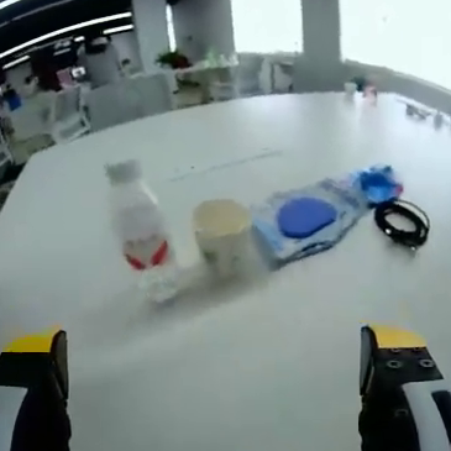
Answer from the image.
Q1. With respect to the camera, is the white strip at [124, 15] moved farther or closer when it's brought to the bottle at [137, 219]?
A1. closer

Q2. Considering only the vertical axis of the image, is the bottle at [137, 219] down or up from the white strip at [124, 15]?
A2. down

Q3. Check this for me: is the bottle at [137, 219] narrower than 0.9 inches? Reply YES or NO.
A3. NO

